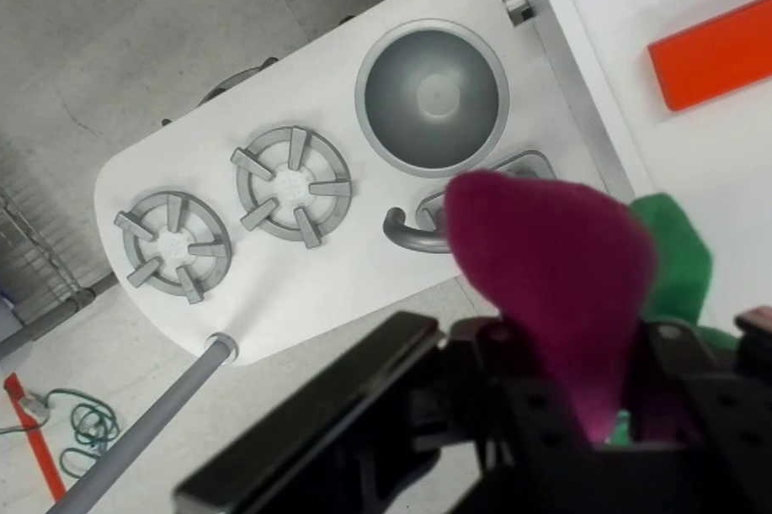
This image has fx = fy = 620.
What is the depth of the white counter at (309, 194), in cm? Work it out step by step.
Real size: about 56.5 cm
Endpoints: (126, 290), (549, 69)
Size in the image = sqrt((549 - 126)^2 + (290 - 69)^2) = 477 px
Depth = focal length * real size / size in the image = 620 * 56.5 / 477 = 73.4 cm
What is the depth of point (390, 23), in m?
0.63
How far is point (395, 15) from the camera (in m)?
0.62
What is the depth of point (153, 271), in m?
0.74
